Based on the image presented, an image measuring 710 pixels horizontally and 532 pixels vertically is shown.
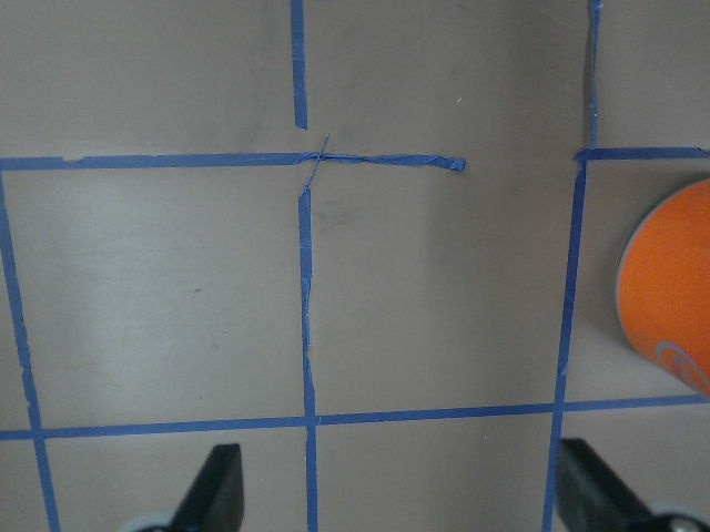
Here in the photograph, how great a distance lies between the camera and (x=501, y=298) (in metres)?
0.46

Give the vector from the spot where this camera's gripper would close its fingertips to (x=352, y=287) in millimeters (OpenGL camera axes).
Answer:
(-16, 40, -290)

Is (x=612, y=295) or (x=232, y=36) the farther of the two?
(x=612, y=295)

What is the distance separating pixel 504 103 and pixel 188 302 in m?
0.31

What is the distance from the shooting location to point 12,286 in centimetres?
42.8

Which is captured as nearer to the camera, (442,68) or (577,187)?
(442,68)

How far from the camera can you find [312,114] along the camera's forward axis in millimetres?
416

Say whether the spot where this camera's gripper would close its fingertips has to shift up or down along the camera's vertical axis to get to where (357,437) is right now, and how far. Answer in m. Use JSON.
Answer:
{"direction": "down", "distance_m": 0.101}

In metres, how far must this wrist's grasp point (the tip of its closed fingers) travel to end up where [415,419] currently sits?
0.34

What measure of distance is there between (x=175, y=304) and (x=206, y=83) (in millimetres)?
184

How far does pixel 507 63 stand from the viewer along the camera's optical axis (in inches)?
16.49

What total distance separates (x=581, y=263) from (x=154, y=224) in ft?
1.22

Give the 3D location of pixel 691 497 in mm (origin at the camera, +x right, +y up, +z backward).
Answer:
(346, -237, -528)

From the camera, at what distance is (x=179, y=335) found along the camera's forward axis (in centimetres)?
44.8

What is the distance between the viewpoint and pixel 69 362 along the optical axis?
446mm

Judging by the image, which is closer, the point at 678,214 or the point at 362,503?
the point at 678,214

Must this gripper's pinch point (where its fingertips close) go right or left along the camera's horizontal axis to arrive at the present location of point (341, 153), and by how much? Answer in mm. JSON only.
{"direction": "left", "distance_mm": 25}

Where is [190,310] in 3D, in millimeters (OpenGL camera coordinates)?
(-143, -37, -444)

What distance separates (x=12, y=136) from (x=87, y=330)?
0.17 metres

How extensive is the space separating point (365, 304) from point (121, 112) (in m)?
0.25

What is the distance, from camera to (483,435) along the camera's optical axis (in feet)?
1.62

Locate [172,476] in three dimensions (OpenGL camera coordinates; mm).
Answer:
(-171, -194, -478)

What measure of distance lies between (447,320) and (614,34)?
10.83 inches

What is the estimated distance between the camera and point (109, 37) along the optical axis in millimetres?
392

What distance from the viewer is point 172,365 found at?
0.45 m
